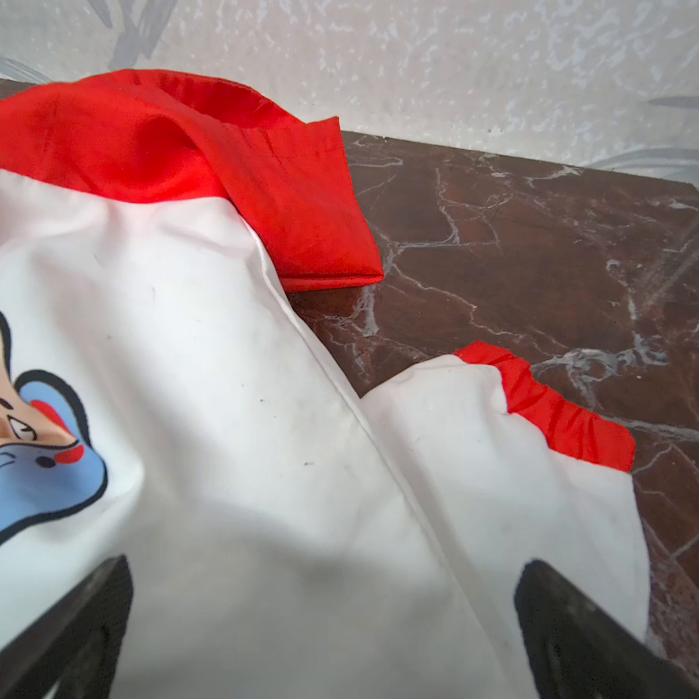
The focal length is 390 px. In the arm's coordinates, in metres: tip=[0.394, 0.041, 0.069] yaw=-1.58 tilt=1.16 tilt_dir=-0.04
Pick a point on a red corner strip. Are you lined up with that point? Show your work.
Red corner strip: at (579, 433)
Going straight down, the gripper lands at: (304, 619)
Gap right in the picture ≈ 0.111 m
Gap up in the picture ≈ 0.057 m
Picture right, in the arm's axes = (cos(yaw), sin(yaw)) = (cos(-1.58), sin(-1.58)) = (-0.009, -1.000)
Picture up, in the arm's axes = (-sin(yaw), cos(yaw)) = (1.000, -0.009)
Move = gap right × picture right + gap up × picture up = 0.111 × (-0.009, -1.000) + 0.057 × (1.000, -0.009) = (0.056, -0.112) m
Goal = tip + move = (0.394, 0.041) + (0.056, -0.112) = (0.450, -0.071) m
Length of the move = √(0.056² + (-0.112)²) = 0.125 m
Lined up (within 0.02 m)? 0.125 ≥ 0.02, so no
